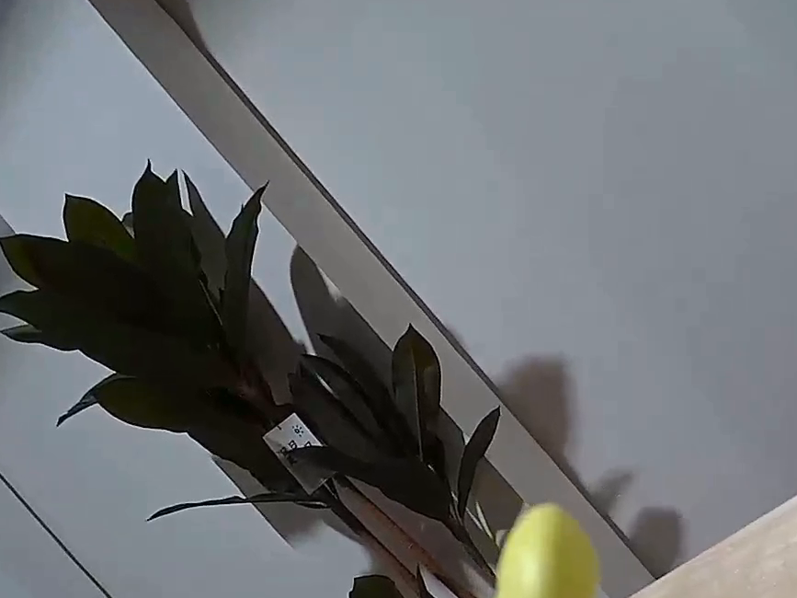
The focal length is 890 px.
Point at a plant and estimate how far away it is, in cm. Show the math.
Pixel: (147, 293)
Opposite edges: (83, 197), (428, 577)
Span in pixels = √((428 − 83)² + (577 − 197)²) = 513 px
Real span ≈ 85.8 cm
Depth = focal length × real span / span in pixels = 890 × 85.8 / 513 = 148.9 cm
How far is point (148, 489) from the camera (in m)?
2.116
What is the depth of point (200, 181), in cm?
156.1
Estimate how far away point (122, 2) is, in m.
1.556
